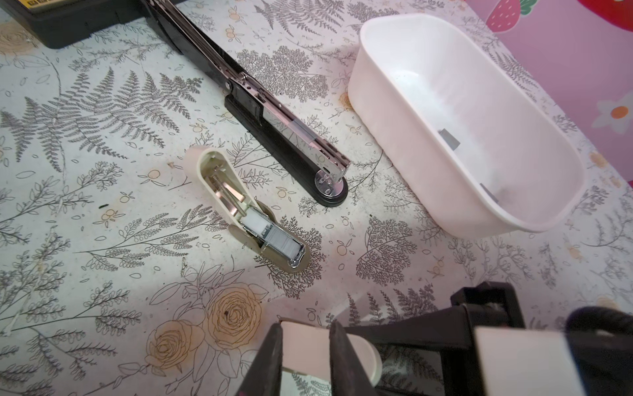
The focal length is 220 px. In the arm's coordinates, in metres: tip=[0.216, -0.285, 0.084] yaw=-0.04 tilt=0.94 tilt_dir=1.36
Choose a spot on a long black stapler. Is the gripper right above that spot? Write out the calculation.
Long black stapler: at (313, 161)
Where the gripper would land: (289, 332)
Offset right in the picture ≈ 0.019 m
Offset up in the picture ≈ 0.126 m
Picture right, in the arm's axes = (cos(yaw), sin(yaw)) = (cos(-0.04), sin(-0.04)) = (0.999, -0.040)
Picture up, in the arm's axes = (-sin(yaw), cos(yaw)) = (0.040, 0.999)
Move = offset right × picture right + offset up × picture up = 0.019 × (0.999, -0.040) + 0.126 × (0.040, 0.999) = (0.024, 0.125) m
Target = tip + move = (0.216, -0.285) + (0.024, 0.125) = (0.240, -0.160) m
Distance to move = √(0.024² + 0.125²) = 0.127 m
Lined up (within 0.02 m)? 0.127 ≥ 0.02, so no
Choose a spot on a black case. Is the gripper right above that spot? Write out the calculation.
Black case: at (60, 26)
Where the gripper would land: (289, 332)
Offset right in the picture ≈ -0.217 m
Offset up in the picture ≈ 0.237 m
Picture right, in the arm's axes = (cos(yaw), sin(yaw)) = (cos(-0.04), sin(-0.04)) = (0.999, -0.040)
Picture up, in the arm's axes = (-sin(yaw), cos(yaw)) = (0.040, 0.999)
Move = offset right × picture right + offset up × picture up = -0.217 × (0.999, -0.040) + 0.237 × (0.040, 0.999) = (-0.207, 0.245) m
Target = tip + move = (0.216, -0.285) + (-0.207, 0.245) = (0.009, -0.040) m
Distance to move = √((-0.207)² + 0.245²) = 0.321 m
Lined up (within 0.02 m)? 0.321 ≥ 0.02, so no
